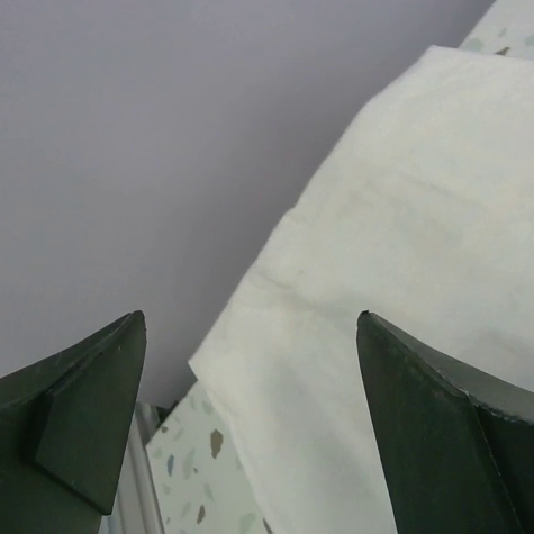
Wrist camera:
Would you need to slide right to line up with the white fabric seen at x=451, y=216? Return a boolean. true
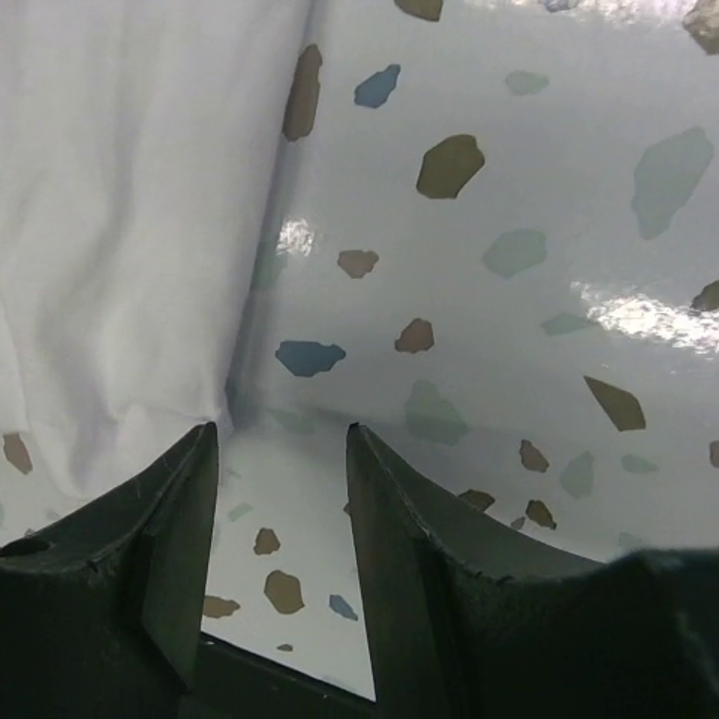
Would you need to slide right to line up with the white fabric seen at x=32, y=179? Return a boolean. false
